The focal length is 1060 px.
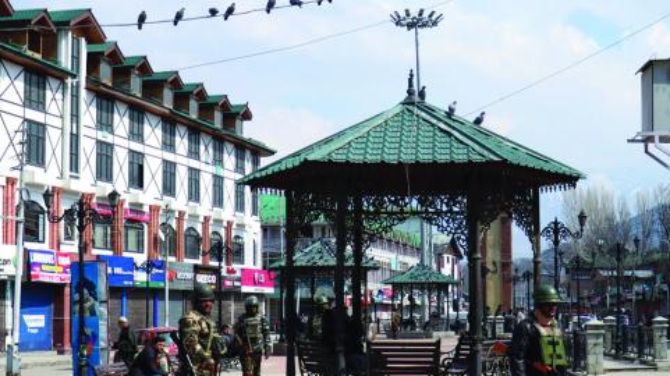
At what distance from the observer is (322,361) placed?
14438 millimetres

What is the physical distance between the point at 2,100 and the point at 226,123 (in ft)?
73.2

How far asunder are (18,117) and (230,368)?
1798cm

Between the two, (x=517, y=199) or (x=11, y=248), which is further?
(x=11, y=248)

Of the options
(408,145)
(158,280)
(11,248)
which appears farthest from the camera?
(158,280)

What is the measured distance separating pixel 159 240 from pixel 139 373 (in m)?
37.5

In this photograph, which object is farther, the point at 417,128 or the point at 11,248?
the point at 11,248

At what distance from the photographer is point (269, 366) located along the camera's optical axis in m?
33.1

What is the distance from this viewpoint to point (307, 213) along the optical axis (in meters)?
15.8

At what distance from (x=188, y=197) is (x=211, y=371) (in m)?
46.3

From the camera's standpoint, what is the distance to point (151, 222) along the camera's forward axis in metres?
54.0

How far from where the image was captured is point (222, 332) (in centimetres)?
2449

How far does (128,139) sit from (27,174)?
901cm

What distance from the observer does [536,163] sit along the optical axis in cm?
1413

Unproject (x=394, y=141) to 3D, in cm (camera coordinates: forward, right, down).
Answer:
(1439, 82, -63)

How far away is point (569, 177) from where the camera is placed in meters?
14.7

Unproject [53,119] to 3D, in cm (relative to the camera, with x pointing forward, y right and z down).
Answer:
(4567, -1184, -289)

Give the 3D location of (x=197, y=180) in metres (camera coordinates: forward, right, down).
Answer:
(59.01, -7.57, -0.41)

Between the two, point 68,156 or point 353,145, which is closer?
point 353,145

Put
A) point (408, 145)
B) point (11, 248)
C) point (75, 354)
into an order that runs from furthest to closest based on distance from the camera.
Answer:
point (11, 248) → point (75, 354) → point (408, 145)

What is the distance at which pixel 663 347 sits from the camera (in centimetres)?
3012

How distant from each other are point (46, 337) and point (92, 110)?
1044 centimetres

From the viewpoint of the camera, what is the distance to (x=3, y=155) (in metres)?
42.3
